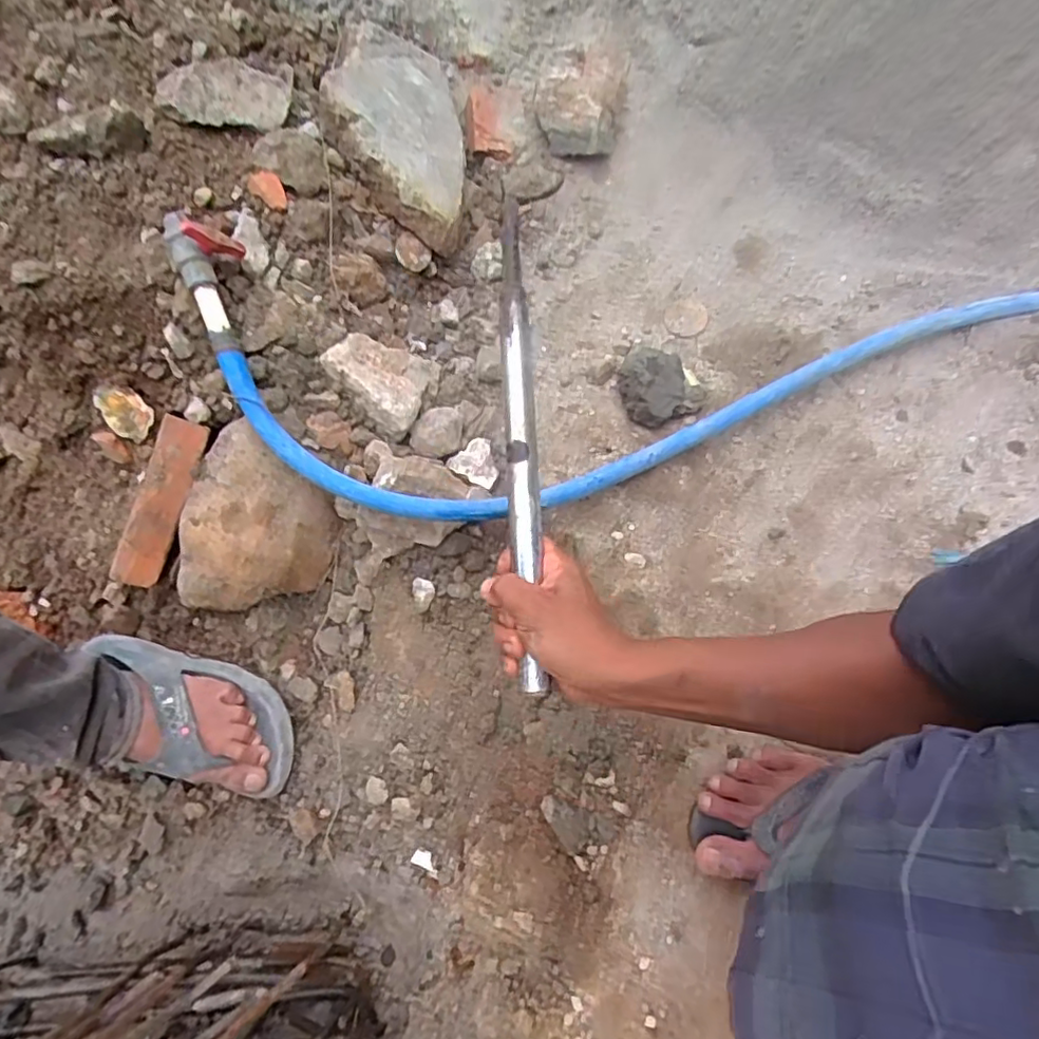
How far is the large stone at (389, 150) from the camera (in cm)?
82.6
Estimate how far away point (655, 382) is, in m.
0.73
